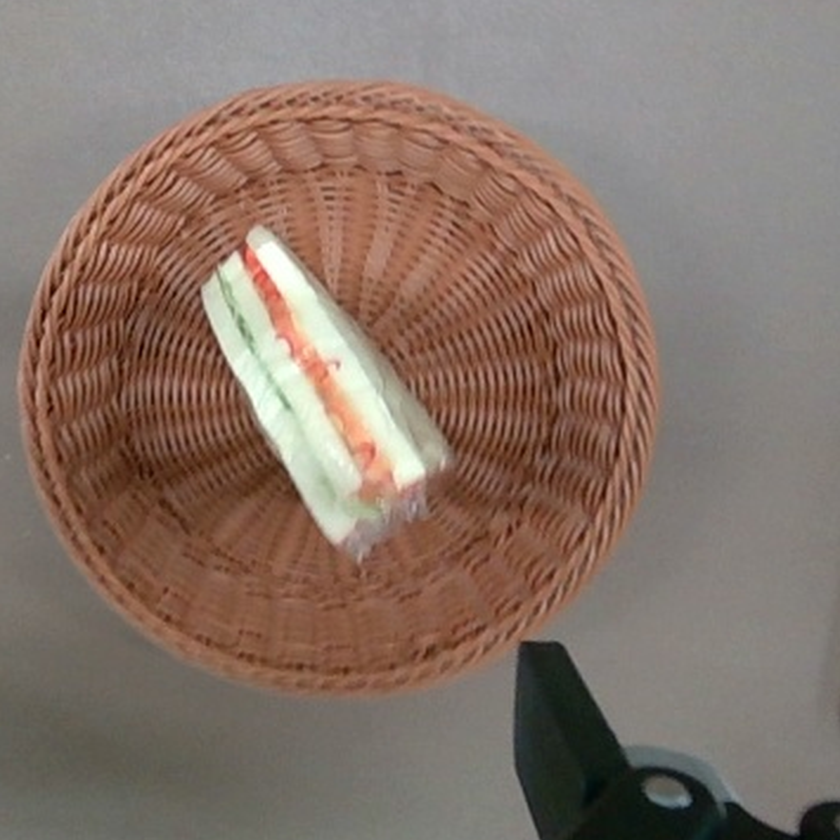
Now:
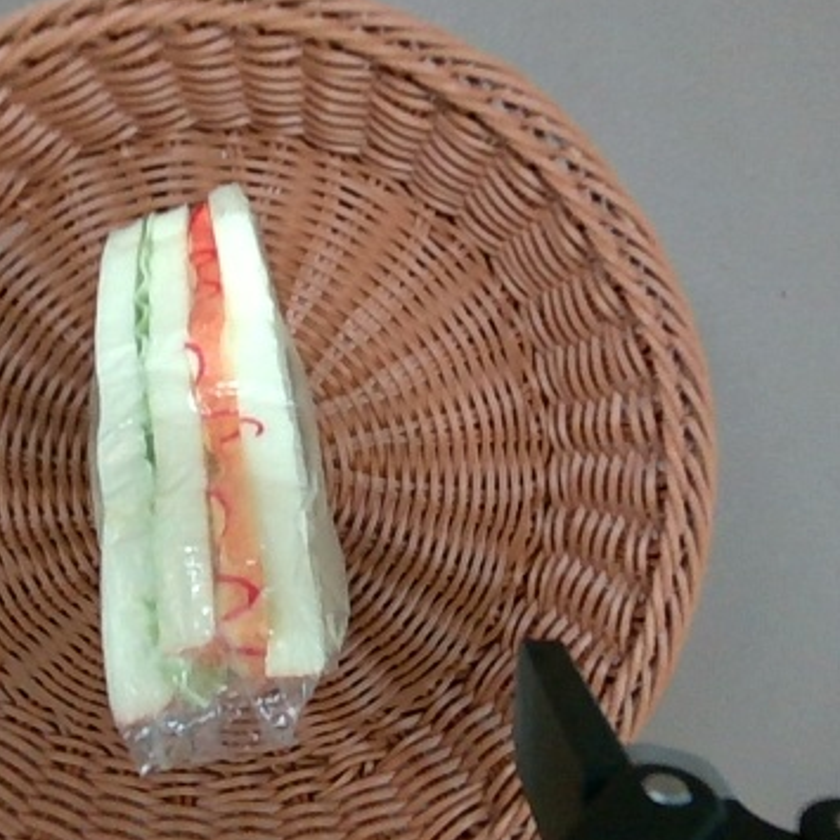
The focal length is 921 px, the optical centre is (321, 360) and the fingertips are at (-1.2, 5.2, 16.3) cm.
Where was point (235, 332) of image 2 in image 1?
[299, 315]
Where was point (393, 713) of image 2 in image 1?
[515, 486]
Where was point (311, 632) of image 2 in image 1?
[412, 457]
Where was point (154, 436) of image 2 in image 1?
[285, 394]
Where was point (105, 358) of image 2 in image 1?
[236, 364]
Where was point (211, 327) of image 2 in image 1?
[285, 319]
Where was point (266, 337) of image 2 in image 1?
[317, 310]
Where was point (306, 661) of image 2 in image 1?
[416, 472]
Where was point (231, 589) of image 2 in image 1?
[360, 454]
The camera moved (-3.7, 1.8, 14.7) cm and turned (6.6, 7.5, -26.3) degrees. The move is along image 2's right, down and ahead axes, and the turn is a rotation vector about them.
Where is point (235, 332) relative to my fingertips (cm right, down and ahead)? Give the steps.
Match in image 1: (299, 315)
Lens distortion: small
Without the rotation = (299, 315) rotated by (-6.6, -7.5, 26.3) degrees = (180, 385)
Disparity in x = 180 - 235 = -55 px
Pixels from centre = 180 - 321 = -141 px
Depth = (focal length × move right - pixels from centre × move ahead) / disparity = (921 × (-3.7) - (-141) × 14.7) / (-55) = (-3407.7 - (-2072.7)) / (-55) = -1335 / (-55) = 24.3 cm
Right of the camera = (x - centre x) × depth / focal length = (235 - 321) × 24.3 / 921 = -2.3 cm
Down from the camera = (y - centre y) × depth / focal length = (332 - 360) × 24.3 / 921 = -0.7 cm
From the fingertips = (right, down, depth) - fingertips = (-2.3, -0.7, 24.3) - (-1.2, 5.2, 16.3) = (-1.1, -5.9, 8.0) cm
Between the fingers? no
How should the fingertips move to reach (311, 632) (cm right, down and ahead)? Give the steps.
Match in image 1: (412, 457)
Lens distortion: small
Without the rotation = (412, 457) rotated by (-6.6, -7.5, 26.3) degrees = (218, 566)
Disparity in x = 218 - 311 = -93 px
Pixels from centre = 218 - 321 = -103 px
Depth = (focal length × move right - pixels from centre × move ahead) / disparity = (921 × (-3.7) - (-103) × 14.7) / (-93) = (-3407.7 - (-1514.1)) / (-93) = -1893.6 / (-93) = 20.4 cm
Right of the camera = (x - centre x) × depth / focal length = (311 - 321) × 20.4 / 921 = -0.2 cm
Down from the camera = (y - centre y) × depth / focal length = (632 - 360) × 20.4 / 921 = 6.0 cm
From the fingertips = (right, down, depth) - fingertips = (-0.2, 6.0, 20.4) - (-1.2, 5.2, 16.3) = (1.0, 0.8, 4.1) cm
Between the fingers? no
